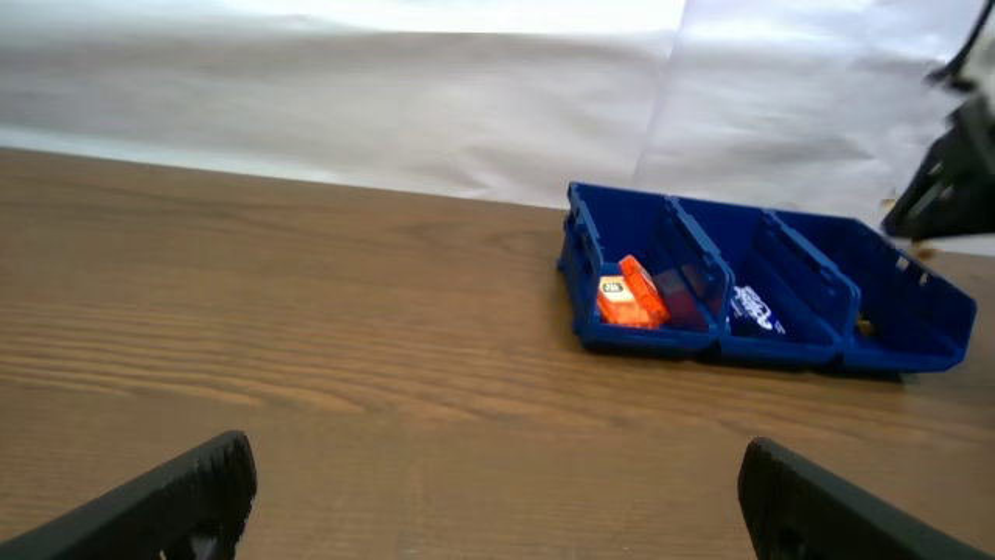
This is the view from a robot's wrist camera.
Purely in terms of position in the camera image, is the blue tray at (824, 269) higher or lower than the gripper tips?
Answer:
higher
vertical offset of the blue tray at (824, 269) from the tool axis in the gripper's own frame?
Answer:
down: 9.5 centimeters
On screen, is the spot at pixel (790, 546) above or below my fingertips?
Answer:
below
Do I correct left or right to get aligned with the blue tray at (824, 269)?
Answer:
right
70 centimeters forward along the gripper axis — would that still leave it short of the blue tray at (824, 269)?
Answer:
no
